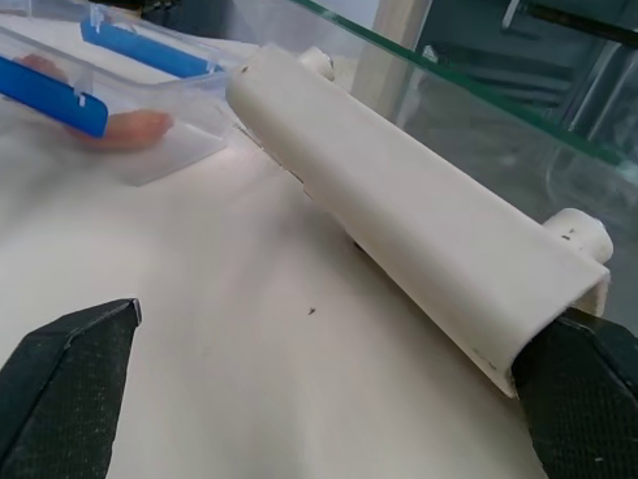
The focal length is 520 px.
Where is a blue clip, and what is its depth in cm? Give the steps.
Location: (38, 91)
Endpoints: (4, 96), (19, 64)
Apparent size = sqrt((19 - 4)^2 + (96 - 64)^2) = 35 px
Actual size ≈ 2.0 cm
Depth = focal length * actual size / apparent size = 520 * 2.0 / 35 = 29.7 cm
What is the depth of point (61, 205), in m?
0.286
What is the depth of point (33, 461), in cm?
6.1
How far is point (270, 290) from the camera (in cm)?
25.8
